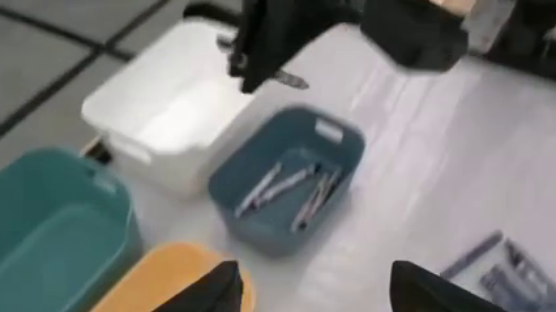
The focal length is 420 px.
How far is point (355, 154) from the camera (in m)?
0.438
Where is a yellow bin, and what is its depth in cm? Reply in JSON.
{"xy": [178, 263], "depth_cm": 38.0}
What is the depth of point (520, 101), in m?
0.533
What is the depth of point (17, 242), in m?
0.423
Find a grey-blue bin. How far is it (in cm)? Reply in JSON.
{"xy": [303, 137], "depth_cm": 46.5}
